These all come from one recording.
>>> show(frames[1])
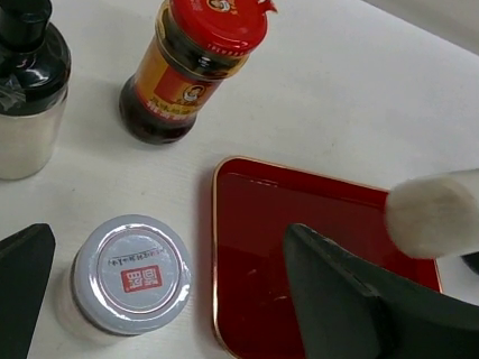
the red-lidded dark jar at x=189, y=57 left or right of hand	Right.
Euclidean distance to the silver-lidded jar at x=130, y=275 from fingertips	8.1 cm.
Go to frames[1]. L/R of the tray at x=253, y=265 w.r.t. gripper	Right.
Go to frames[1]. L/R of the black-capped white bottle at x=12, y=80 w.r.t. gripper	Left.
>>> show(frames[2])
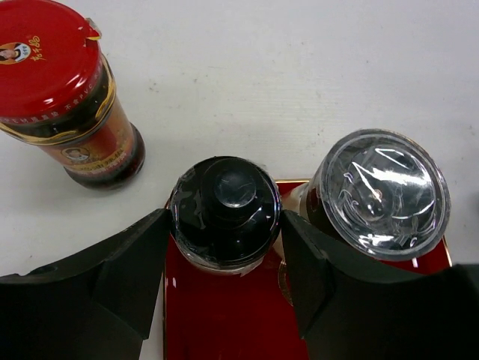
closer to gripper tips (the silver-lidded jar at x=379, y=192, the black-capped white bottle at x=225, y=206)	The black-capped white bottle.
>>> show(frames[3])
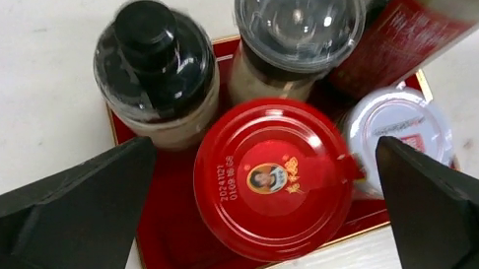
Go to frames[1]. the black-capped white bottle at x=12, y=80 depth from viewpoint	22.2 cm.
